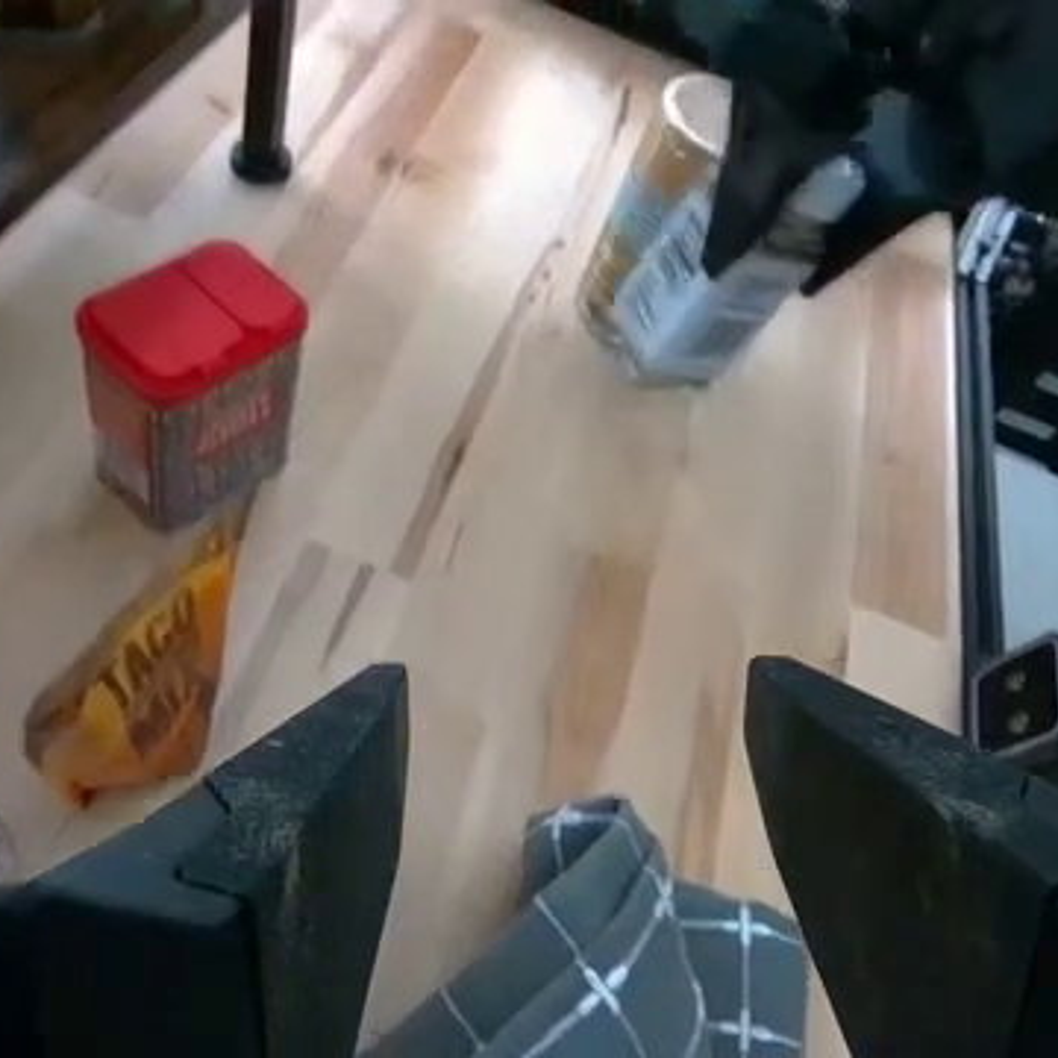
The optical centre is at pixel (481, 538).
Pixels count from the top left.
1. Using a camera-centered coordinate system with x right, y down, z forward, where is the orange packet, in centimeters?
(-9.2, 4.8, 24.0)
